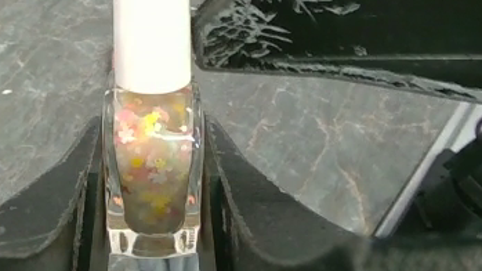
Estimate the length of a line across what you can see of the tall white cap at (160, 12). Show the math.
Actual size ~ 1.5 cm
Opposite edges: (113, 13), (189, 12)
Size in pixels = sqrt((189 - 113)**2 + (13 - 12)**2) = 76 px
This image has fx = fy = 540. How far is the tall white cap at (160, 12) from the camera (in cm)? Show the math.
Depth = focal length * actual size / size in pixels = 540 * 1.5 / 76 = 10.7 cm
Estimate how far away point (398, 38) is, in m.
0.105
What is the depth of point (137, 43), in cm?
10.5
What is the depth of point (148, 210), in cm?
10.8
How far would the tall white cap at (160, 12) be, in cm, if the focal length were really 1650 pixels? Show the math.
Depth = focal length * actual size / size in pixels = 1650 * 1.5 / 76 = 32.6 cm
